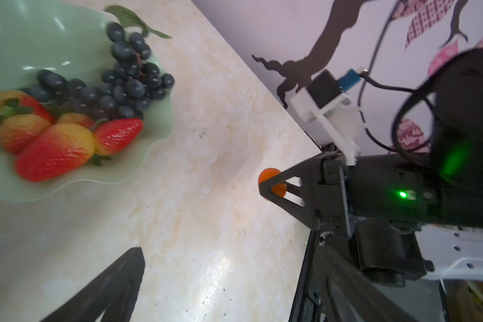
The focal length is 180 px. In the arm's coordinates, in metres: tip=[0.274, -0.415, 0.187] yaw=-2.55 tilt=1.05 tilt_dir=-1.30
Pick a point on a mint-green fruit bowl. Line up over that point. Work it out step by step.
Mint-green fruit bowl: at (23, 36)
Going straight down, the gripper lands at: (158, 261)
Error right in the image ≈ -0.195 m
Error up in the image ≈ 0.212 m
Image right, in the arm's axes = (cos(yaw), sin(yaw)) = (cos(-2.55), sin(-2.55)) = (-0.830, -0.558)
Image up, in the arm's axes = (-sin(yaw), cos(yaw)) = (0.558, -0.830)
Move = error right × image right + error up × image up = -0.195 × (-0.830, -0.558) + 0.212 × (0.558, -0.830) = (0.280, -0.067) m
Target = tip + move = (0.274, -0.415) + (0.280, -0.067) = (0.554, -0.482) m
Length of the move = √(0.280² + (-0.067)²) = 0.288 m
Lined up before the move (within 0.02 m)? 0.288 ≥ 0.02, so no
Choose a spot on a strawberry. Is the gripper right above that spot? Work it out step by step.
Strawberry: at (61, 149)
Going straight down, the gripper lands at: (158, 261)
Error right in the image ≈ -0.113 m
Error up in the image ≈ 0.083 m
Image right, in the arm's axes = (cos(yaw), sin(yaw)) = (cos(-2.55), sin(-2.55)) = (-0.830, -0.558)
Image up, in the arm's axes = (-sin(yaw), cos(yaw)) = (0.558, -0.830)
Move = error right × image right + error up × image up = -0.113 × (-0.830, -0.558) + 0.083 × (0.558, -0.830) = (0.140, -0.006) m
Target = tip + move = (0.274, -0.415) + (0.140, -0.006) = (0.414, -0.421) m
Length of the move = √(0.140² + (-0.006)²) = 0.140 m
Lined up (within 0.02 m)? 0.140 ≥ 0.02, so no
